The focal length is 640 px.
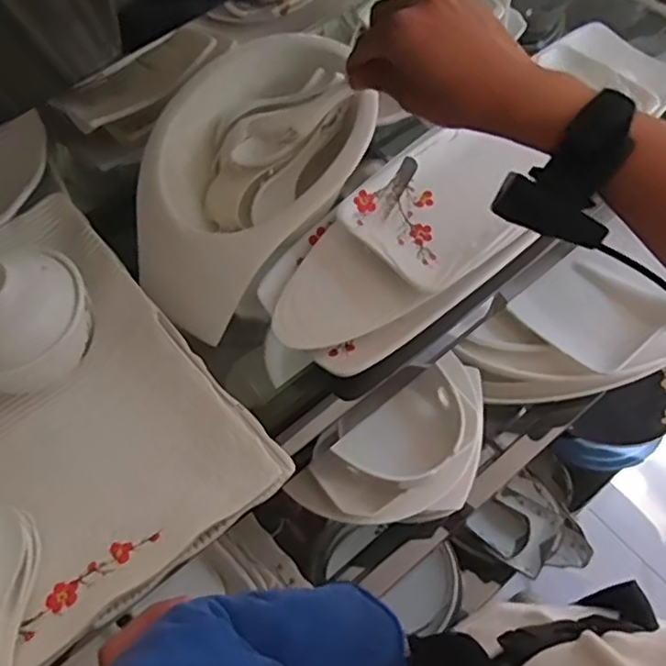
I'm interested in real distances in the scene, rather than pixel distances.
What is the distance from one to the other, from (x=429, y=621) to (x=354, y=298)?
696mm

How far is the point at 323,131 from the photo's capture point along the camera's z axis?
1.811 ft

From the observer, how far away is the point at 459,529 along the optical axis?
1190 millimetres

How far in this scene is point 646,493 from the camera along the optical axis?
1412mm

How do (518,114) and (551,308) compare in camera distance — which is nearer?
(518,114)

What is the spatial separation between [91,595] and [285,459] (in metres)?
0.152

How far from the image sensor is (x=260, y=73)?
1.857ft

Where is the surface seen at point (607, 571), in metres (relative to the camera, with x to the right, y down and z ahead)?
(0.562, 0.488, 1.311)

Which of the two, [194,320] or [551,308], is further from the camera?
[551,308]

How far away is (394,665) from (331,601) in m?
0.050

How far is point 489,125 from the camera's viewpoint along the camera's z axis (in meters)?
0.396

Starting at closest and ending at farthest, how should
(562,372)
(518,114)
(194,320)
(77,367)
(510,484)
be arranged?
(518,114) → (77,367) → (194,320) → (562,372) → (510,484)

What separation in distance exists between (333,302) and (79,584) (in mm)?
274

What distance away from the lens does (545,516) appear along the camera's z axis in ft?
3.909

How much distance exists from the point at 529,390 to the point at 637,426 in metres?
0.504

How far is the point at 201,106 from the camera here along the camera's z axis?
563 mm

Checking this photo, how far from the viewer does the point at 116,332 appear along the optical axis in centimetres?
49.9

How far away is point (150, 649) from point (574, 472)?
111.1 cm

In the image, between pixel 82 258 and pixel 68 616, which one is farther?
pixel 82 258

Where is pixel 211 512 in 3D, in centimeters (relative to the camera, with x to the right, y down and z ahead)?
(-8.2, 12.1, 43.2)

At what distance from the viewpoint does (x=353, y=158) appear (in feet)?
1.788

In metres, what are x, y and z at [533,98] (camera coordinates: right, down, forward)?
(0.117, -0.137, 0.375)

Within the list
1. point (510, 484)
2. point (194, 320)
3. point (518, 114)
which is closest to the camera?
point (518, 114)
